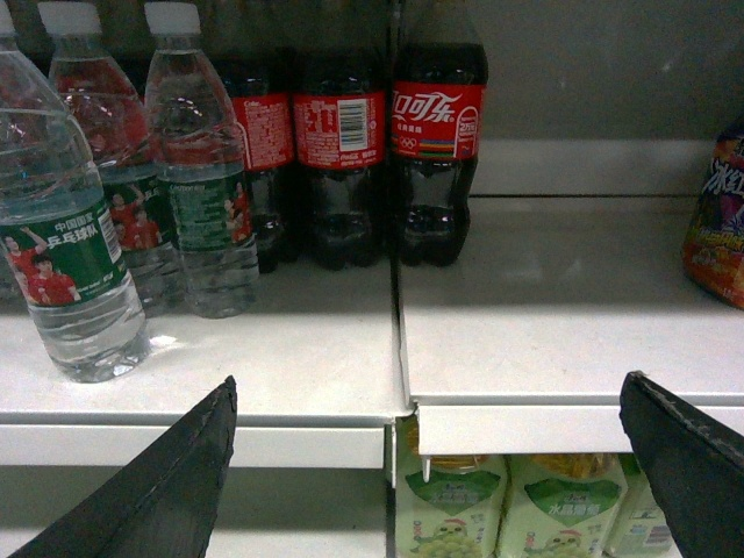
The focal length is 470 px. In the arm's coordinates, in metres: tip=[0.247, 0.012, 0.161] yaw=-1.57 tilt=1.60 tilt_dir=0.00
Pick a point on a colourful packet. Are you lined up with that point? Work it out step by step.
Colourful packet: at (721, 220)
Spot straight below the gripper: below the image
Error right in the image ≈ 0.261 m
Error up in the image ≈ 0.281 m
Image right, in the arm's axes = (cos(yaw), sin(yaw)) = (cos(-1.57), sin(-1.57)) = (0.001, -1.000)
Image up, in the arm's axes = (-sin(yaw), cos(yaw)) = (1.000, 0.001)
Move = error right × image right + error up × image up = 0.261 × (0.001, -1.000) + 0.281 × (1.000, 0.001) = (0.281, -0.261) m
Goal = tip + move = (0.247, 0.012) + (0.281, -0.261) = (0.528, -0.249) m
Distance to move = √(0.281² + (-0.261)²) = 0.384 m
Lined up (within 0.02 m)? 0.384 ≥ 0.02, so no
